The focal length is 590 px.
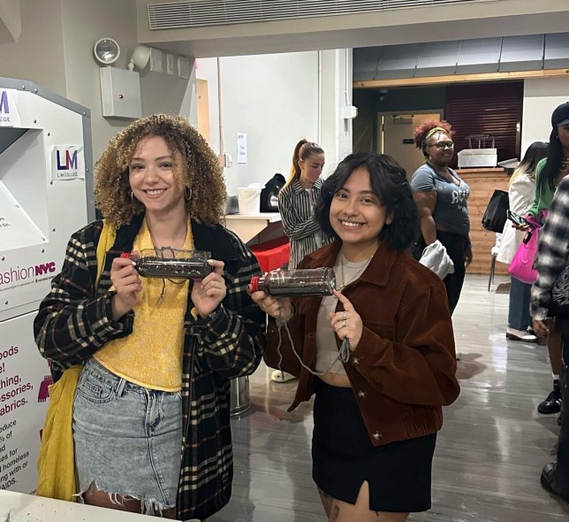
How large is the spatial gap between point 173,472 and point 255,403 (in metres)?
2.22

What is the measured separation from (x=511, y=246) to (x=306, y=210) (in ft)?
8.57

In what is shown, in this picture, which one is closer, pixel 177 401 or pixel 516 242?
pixel 177 401

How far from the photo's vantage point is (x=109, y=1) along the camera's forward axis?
3244 millimetres

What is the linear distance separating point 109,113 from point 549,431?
9.65 feet

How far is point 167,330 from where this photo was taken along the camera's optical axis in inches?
54.3

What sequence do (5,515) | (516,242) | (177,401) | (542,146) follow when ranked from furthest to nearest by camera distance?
(516,242) > (542,146) > (177,401) > (5,515)

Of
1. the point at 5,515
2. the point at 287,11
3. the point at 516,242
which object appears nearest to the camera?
the point at 5,515

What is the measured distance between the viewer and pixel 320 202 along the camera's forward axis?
1570 millimetres

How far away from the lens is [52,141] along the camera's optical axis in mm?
2260

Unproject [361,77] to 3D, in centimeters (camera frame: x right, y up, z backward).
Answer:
(112, 265, -857)

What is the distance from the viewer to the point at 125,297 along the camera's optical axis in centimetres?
128

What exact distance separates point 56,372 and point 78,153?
1230 mm

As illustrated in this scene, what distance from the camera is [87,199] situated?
98.3 inches

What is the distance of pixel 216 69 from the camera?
5.20m

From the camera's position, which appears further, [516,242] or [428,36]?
[516,242]

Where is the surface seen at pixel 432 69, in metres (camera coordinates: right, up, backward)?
(2.01, 2.60, -8.05)

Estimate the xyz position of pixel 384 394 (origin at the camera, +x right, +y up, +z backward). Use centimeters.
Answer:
(23, -30, -134)

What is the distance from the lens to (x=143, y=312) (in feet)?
4.53

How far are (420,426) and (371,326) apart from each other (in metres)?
0.27

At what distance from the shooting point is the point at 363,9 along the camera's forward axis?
3.27m

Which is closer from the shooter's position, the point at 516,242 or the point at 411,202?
the point at 411,202

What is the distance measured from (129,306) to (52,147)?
122 centimetres
